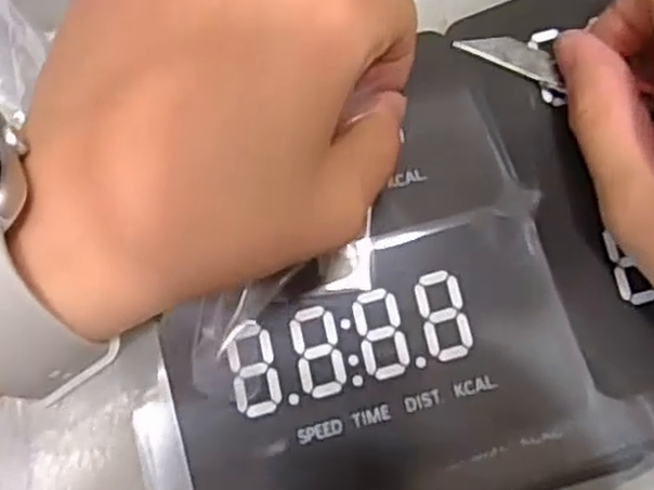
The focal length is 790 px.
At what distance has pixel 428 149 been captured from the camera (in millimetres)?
244

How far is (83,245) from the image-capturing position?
158 mm

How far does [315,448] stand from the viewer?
0.754 ft

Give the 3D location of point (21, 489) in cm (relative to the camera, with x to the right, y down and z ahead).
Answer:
(-8.6, 6.8, 22.5)

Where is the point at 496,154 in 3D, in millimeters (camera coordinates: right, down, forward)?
(51, -29, 244)

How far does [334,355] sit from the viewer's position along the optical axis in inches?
9.20

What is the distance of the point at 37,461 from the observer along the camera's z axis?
0.225m

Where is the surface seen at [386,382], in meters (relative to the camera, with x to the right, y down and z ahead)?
(0.016, 0.038, 0.234)

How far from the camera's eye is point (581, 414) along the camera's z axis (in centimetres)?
23.5

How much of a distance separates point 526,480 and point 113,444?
116 millimetres

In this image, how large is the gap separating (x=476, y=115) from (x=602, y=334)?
7.3cm

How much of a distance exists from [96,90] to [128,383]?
0.329ft

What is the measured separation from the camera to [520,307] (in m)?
0.238

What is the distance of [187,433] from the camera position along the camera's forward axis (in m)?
0.228

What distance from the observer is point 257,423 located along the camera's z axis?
229 mm

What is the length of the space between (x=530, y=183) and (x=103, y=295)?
139mm
